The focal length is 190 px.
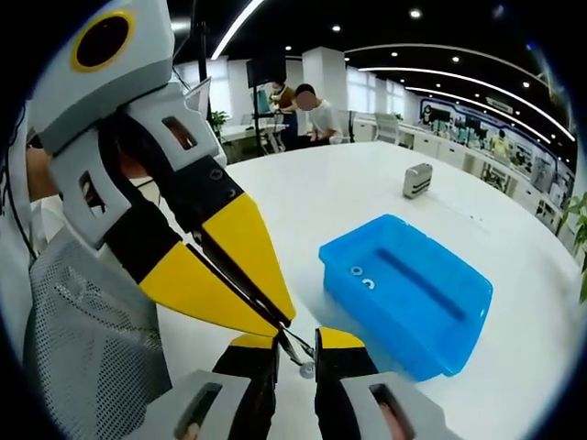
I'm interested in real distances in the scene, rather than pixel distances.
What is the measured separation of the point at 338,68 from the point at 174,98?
13.823 ft

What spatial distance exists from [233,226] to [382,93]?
594.5cm

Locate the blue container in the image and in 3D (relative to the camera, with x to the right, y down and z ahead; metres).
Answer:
[395,344], at (0.087, 0.098, 0.133)

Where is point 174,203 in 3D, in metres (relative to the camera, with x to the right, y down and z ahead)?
(-0.045, -0.011, 0.062)

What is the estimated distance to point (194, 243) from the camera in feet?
0.928

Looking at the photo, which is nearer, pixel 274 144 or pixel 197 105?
pixel 197 105

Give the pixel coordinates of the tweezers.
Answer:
(291, 348)

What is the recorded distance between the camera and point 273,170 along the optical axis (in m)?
0.550

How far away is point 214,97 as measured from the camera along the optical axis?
3038 millimetres

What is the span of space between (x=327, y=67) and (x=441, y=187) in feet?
12.104

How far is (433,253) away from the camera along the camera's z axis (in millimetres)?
181

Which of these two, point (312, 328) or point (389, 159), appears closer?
point (312, 328)

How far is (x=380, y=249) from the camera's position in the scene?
242 mm

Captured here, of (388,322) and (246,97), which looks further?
(246,97)

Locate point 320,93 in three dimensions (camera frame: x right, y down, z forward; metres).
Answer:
(0.462, -2.607, 2.919)

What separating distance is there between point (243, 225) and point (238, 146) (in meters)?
2.554

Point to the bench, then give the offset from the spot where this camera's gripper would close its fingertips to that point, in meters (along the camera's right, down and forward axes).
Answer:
[367,193], offset (0.152, -0.147, 0.274)

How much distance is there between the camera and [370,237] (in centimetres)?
21.8

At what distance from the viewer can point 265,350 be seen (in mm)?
74

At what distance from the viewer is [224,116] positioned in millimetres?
2604
